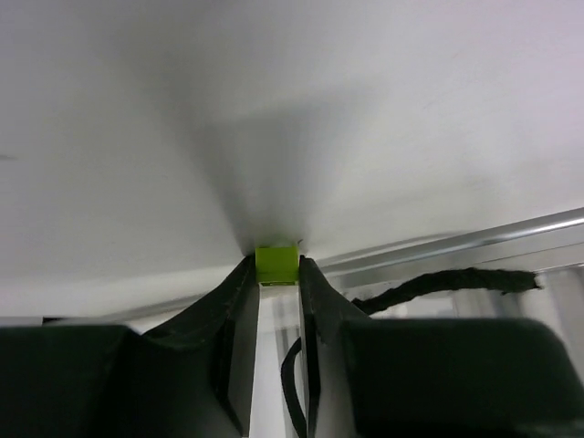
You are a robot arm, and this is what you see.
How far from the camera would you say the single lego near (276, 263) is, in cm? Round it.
Around 13 cm.

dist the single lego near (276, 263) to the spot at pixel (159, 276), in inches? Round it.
Around 2 in.

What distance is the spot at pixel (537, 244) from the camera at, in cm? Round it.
Around 16 cm.

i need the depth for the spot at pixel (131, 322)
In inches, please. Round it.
Around 10 in.

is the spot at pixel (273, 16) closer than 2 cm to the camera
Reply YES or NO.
NO.

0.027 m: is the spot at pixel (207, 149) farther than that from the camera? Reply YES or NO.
YES.

